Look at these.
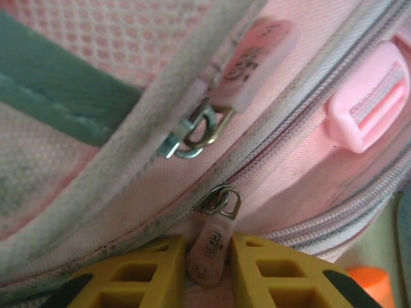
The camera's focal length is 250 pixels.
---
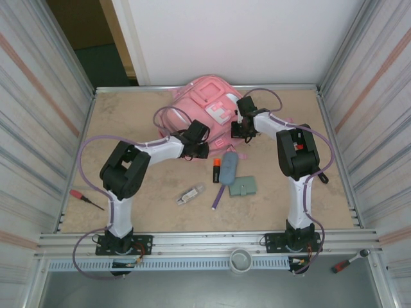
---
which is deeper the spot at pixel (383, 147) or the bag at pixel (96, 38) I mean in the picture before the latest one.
the spot at pixel (383, 147)

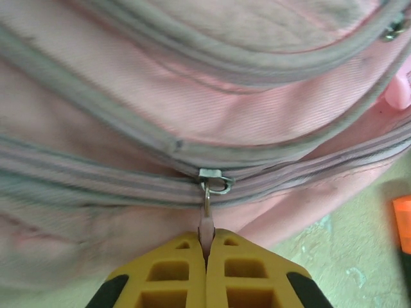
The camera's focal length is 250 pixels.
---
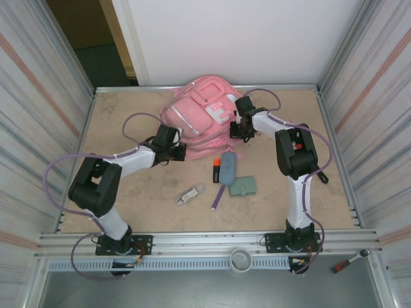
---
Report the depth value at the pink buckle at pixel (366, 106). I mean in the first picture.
3.1 inches

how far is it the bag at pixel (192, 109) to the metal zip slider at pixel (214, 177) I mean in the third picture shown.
1.1 inches

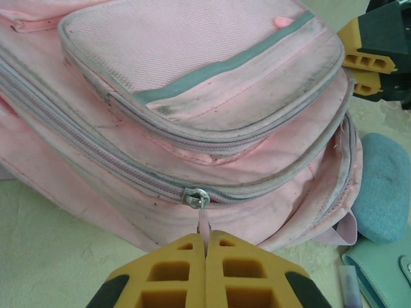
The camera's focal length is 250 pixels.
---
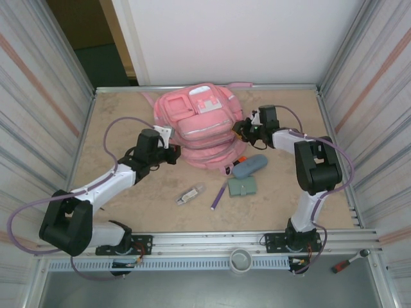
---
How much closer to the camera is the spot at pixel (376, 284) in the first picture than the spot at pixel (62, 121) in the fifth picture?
1.1 inches

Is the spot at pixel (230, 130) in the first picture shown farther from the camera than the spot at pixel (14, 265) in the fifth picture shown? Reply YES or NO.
NO

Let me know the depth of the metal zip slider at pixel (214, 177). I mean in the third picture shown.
3.8 inches

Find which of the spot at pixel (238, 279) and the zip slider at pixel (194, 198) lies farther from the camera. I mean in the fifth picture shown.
the zip slider at pixel (194, 198)

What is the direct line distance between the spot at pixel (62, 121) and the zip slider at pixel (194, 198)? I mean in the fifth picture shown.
3.0 inches

